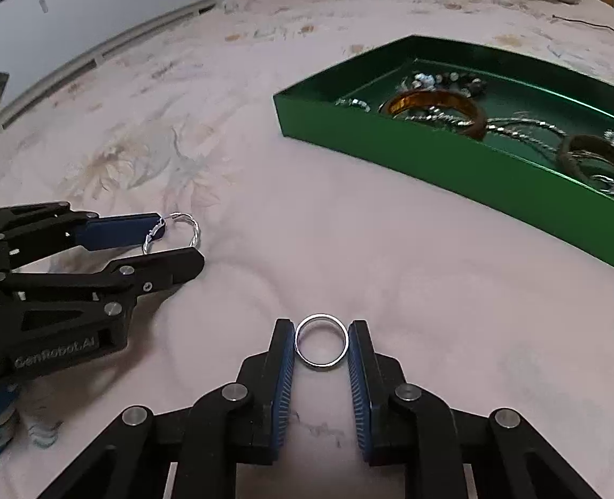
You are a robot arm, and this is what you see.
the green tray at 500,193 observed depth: 5.6 in
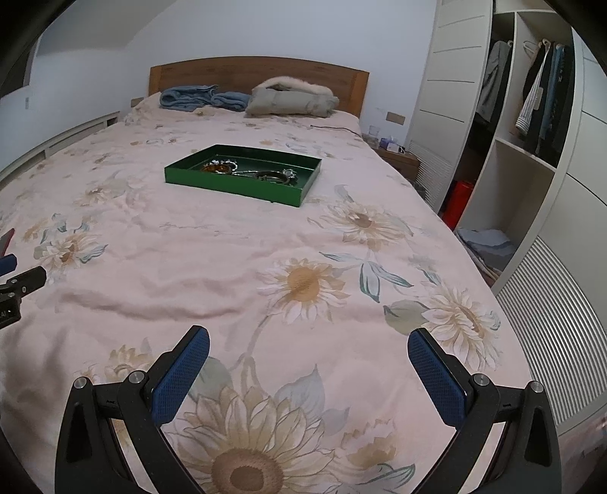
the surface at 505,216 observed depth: 45.1 in
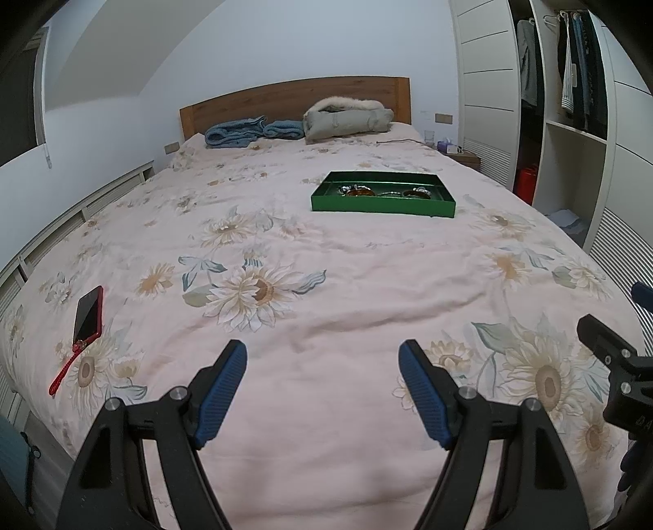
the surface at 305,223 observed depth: 18.4 in
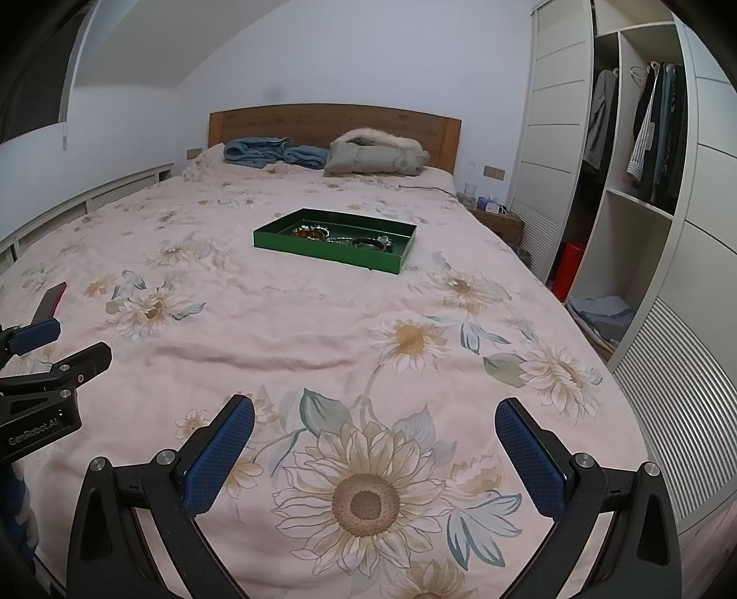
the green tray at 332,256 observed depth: 19.7 in
